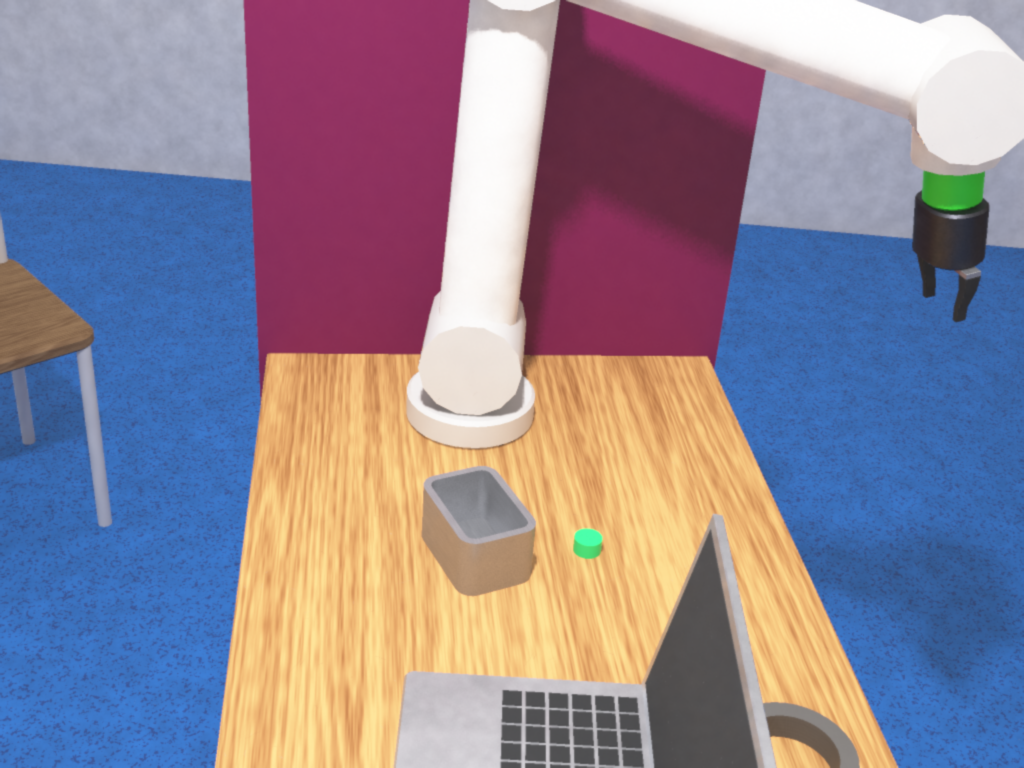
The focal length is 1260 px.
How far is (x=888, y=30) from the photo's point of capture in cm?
114.3

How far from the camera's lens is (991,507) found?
2.94m

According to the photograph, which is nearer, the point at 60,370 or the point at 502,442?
the point at 502,442

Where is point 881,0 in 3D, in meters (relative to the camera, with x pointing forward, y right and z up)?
(3.865, 1.129, 1.172)

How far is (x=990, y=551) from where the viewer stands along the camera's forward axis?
279.6cm

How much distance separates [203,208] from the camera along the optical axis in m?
4.08

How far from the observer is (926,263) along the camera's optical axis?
1326 mm

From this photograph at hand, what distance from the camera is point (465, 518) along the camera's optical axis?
1244mm

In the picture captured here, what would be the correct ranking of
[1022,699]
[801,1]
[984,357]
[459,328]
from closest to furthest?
1. [801,1]
2. [459,328]
3. [1022,699]
4. [984,357]

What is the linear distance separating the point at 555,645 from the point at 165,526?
175.3 centimetres

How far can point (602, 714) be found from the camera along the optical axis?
1.02m

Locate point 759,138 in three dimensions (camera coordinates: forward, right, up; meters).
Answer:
(4.113, 0.805, 0.798)

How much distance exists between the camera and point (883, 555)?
275.7 centimetres

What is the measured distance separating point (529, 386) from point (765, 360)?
2168 millimetres

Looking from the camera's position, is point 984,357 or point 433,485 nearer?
point 433,485

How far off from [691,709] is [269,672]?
14.25 inches

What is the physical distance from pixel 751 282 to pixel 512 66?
2.81 meters
